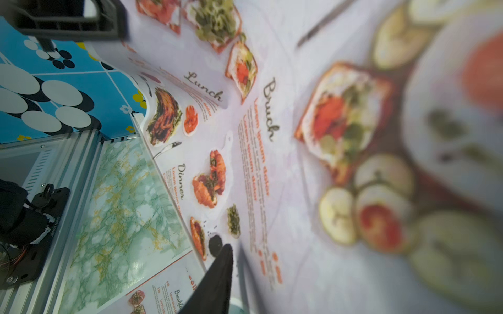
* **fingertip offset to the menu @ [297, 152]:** Right 0.014 meters; up 0.058 meters; back 0.001 meters
